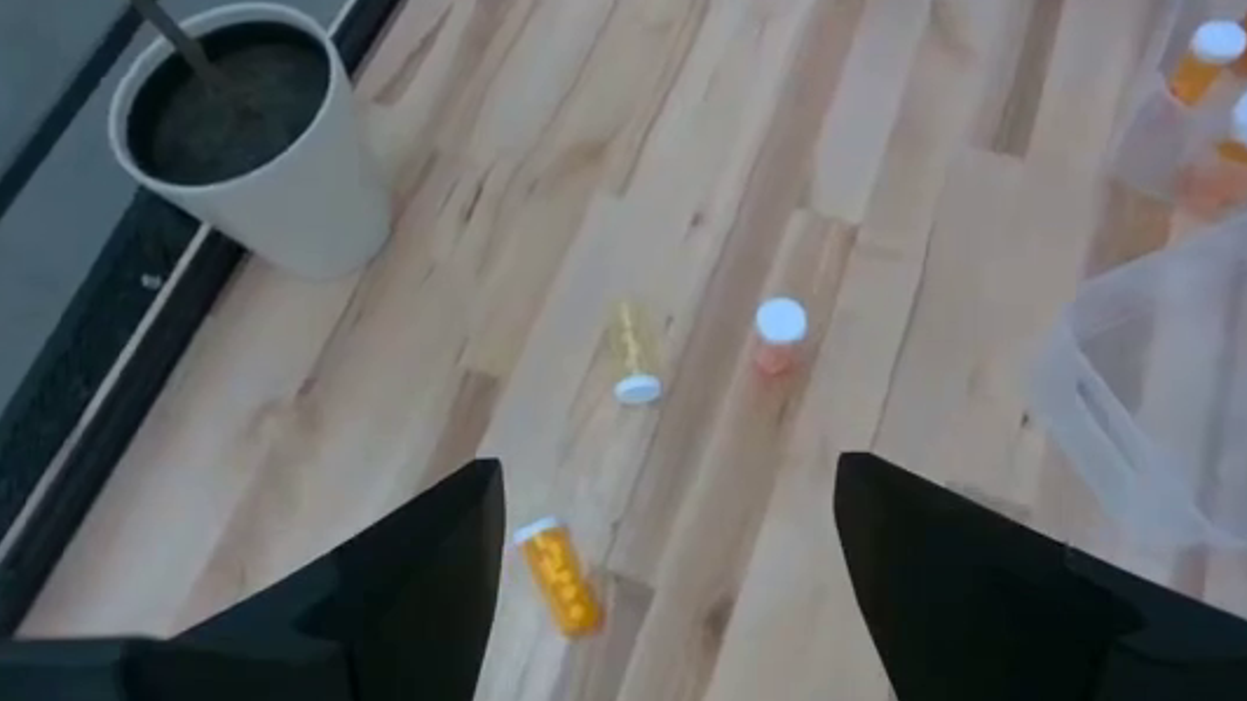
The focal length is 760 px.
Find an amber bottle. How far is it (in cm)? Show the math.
Location: (559, 577)
Opposite edges: (535, 521), (586, 634)
Size in the image = sqrt((586 - 535)**2 + (634 - 521)**2) = 124 px
Real size ~ 6.8 cm
Depth = focal length * real size / size in the image = 760 * 6.8 / 124 = 41.7 cm
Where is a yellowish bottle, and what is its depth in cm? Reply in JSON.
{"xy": [636, 359], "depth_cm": 47.8}
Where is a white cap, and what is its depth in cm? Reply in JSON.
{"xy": [779, 338], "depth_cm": 41.2}
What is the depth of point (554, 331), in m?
0.497
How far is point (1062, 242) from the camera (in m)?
0.474
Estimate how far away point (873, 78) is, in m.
0.538
